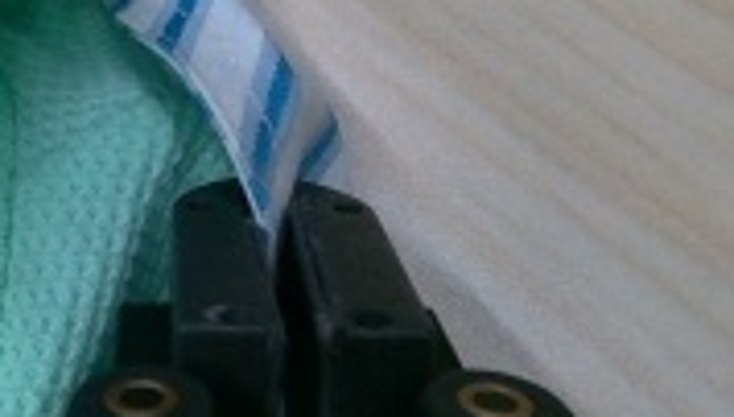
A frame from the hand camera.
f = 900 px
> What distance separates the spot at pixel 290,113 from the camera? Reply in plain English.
The spot at pixel 290,113 sits 10.0 centimeters from the camera.
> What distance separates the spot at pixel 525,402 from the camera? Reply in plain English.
The spot at pixel 525,402 sits 7.4 centimeters from the camera.
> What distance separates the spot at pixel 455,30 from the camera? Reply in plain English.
The spot at pixel 455,30 sits 13.0 centimeters from the camera.
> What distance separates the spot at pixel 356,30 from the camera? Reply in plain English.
The spot at pixel 356,30 sits 12.9 centimeters from the camera.
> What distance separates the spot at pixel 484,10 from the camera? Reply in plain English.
The spot at pixel 484,10 sits 13.2 centimeters from the camera.
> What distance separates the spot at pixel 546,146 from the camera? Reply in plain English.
The spot at pixel 546,146 sits 12.6 centimeters from the camera.
